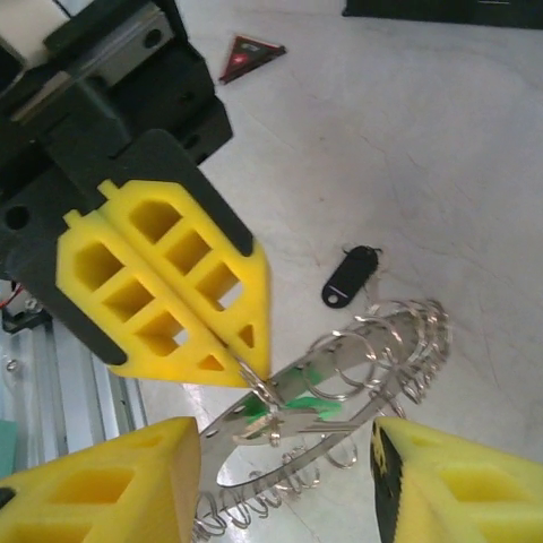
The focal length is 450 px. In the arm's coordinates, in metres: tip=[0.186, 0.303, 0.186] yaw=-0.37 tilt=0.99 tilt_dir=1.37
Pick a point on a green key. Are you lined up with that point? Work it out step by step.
Green key: pixel (300, 404)
Going straight down, the gripper lands at: (365, 489)
Error right in the image ≈ -0.004 m
Error up in the image ≈ 0.017 m
Image right, in the arm's axes = (cos(yaw), sin(yaw)) = (cos(-0.37), sin(-0.37)) = (0.932, -0.362)
Image up, in the arm's axes = (-sin(yaw), cos(yaw)) = (0.362, 0.932)
Move = error right · image right + error up · image up = -0.004 · (0.932, -0.362) + 0.017 · (0.362, 0.932) = (0.002, 0.017) m
New position = tip + move = (0.186, 0.303) + (0.002, 0.017) = (0.188, 0.320) m
Length of the move = √(0.002² + 0.017²) = 0.017 m
Lined up (within 0.02 m)? 0.017 < 0.02, so yes
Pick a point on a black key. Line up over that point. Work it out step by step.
Black key: pixel (351, 277)
Going straight down, the gripper lands at: (365, 489)
Error right in the image ≈ 0.003 m
Error up in the image ≈ 0.127 m
Image right, in the arm's axes = (cos(yaw), sin(yaw)) = (cos(-0.37), sin(-0.37)) = (0.932, -0.362)
Image up, in the arm's axes = (-sin(yaw), cos(yaw)) = (0.362, 0.932)
Move = error right · image right + error up · image up = 0.003 · (0.932, -0.362) + 0.127 · (0.362, 0.932) = (0.049, 0.117) m
New position = tip + move = (0.186, 0.303) + (0.049, 0.117) = (0.235, 0.420) m
Length of the move = √(0.049² + 0.117²) = 0.127 m
Lined up to begin with (within 0.02 m)? 0.127 ≥ 0.02, so no
